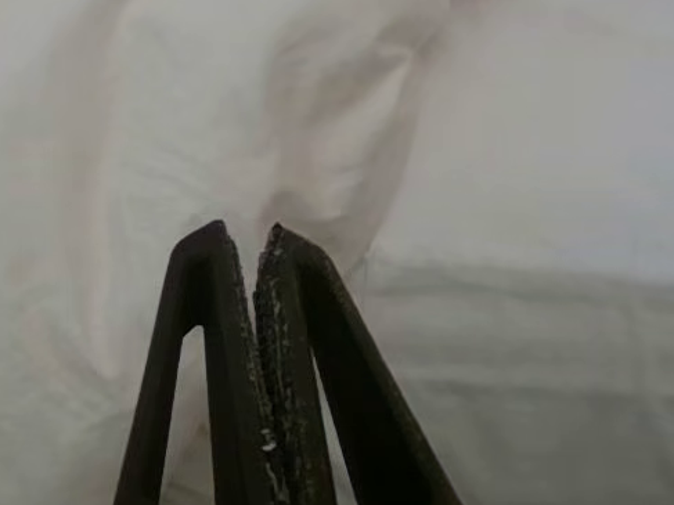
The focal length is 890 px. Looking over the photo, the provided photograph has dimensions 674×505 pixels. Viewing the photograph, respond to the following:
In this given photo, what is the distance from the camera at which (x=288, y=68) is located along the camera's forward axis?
0.35 m

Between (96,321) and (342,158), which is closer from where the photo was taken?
(96,321)

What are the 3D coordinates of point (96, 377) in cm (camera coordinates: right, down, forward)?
(-8.9, 4.6, 32.0)

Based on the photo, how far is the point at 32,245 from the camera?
1.045 ft

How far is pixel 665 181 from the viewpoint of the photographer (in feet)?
1.40

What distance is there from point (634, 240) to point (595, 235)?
0.02 metres

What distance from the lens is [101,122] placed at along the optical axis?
1.112 ft

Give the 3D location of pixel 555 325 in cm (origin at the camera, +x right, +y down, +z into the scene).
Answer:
(9.4, 3.3, 41.2)

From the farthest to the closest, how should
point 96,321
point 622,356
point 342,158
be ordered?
point 622,356 > point 342,158 > point 96,321

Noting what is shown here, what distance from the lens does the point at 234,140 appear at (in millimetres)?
338

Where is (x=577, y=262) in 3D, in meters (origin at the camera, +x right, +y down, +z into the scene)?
(0.101, 0.005, 0.404)

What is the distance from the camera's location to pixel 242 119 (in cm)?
34.0

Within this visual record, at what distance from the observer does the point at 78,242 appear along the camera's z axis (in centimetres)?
32.5

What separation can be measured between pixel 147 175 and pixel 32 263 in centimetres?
5.5

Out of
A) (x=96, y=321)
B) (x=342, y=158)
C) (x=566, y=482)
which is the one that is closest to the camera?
(x=96, y=321)

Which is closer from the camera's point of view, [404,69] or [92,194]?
[92,194]

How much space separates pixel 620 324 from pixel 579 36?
158mm

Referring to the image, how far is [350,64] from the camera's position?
1.210ft

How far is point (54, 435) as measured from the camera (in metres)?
0.32

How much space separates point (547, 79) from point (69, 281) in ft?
0.84

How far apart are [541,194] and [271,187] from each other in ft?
0.44

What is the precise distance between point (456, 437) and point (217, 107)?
7.91 inches

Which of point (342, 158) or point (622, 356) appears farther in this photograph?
point (622, 356)
